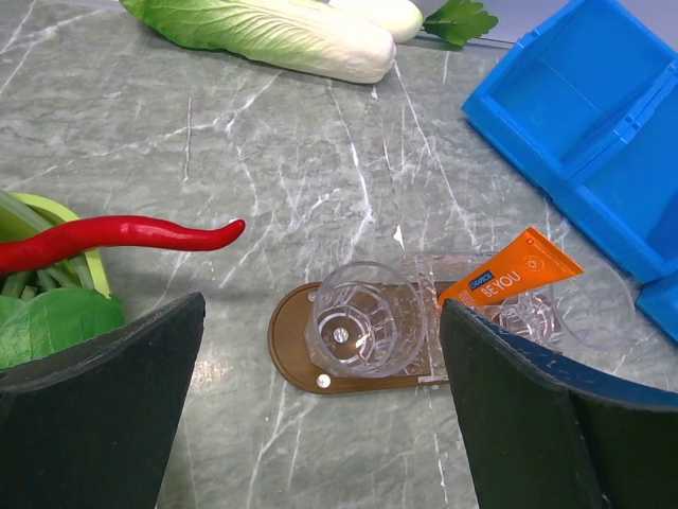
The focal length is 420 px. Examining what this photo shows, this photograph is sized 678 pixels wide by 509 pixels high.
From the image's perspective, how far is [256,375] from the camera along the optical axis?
0.37 meters

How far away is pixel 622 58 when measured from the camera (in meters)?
0.56

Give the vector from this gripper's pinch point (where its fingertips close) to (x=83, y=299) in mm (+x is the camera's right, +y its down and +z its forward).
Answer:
(-140, 7, 86)

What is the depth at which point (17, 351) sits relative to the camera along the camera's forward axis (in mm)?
213

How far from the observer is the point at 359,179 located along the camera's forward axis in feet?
1.55

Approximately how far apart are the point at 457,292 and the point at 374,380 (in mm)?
107

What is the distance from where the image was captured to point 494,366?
9.7cm

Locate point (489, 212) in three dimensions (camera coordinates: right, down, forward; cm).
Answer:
(18.5, -5.4, 50.2)

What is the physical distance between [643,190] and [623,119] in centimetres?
18.2

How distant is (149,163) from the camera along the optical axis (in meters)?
0.42

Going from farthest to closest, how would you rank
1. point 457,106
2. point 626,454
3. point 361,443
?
point 457,106 > point 361,443 > point 626,454

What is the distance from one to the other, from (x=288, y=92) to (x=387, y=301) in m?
0.29

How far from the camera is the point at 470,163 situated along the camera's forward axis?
0.52 m

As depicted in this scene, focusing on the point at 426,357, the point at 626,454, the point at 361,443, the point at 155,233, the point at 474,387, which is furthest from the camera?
the point at 361,443

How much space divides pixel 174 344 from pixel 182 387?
1.7cm

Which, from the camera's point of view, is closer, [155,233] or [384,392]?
[155,233]

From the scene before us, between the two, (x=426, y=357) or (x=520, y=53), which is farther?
(x=520, y=53)

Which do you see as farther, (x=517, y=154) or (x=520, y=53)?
(x=517, y=154)

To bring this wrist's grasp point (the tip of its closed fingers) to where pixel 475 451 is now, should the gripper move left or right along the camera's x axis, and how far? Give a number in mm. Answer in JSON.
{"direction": "right", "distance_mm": 43}

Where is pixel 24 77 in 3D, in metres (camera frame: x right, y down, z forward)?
(-0.319, -0.183, 0.419)

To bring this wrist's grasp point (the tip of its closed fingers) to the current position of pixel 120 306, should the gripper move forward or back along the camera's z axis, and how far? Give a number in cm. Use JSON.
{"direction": "forward", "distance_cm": 10.6}

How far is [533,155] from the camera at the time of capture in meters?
0.49

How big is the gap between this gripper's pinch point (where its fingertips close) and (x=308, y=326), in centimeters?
18.0

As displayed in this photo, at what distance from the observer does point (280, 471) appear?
0.35 metres

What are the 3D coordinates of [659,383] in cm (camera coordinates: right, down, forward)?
(37.1, 14.5, 47.3)

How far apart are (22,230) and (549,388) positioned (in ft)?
1.16

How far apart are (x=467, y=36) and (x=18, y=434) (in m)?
0.65
